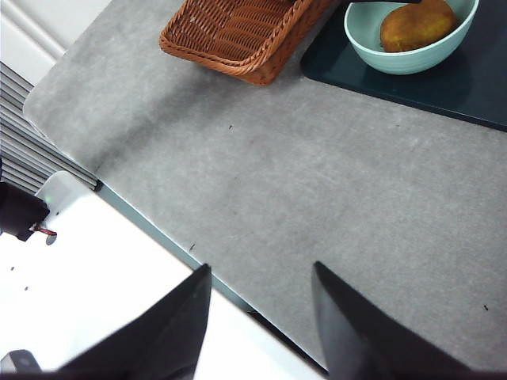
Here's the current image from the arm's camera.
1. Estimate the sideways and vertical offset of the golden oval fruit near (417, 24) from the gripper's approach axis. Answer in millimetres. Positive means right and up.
150, 95
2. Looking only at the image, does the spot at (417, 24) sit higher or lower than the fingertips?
higher
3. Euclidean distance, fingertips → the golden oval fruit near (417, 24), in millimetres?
324
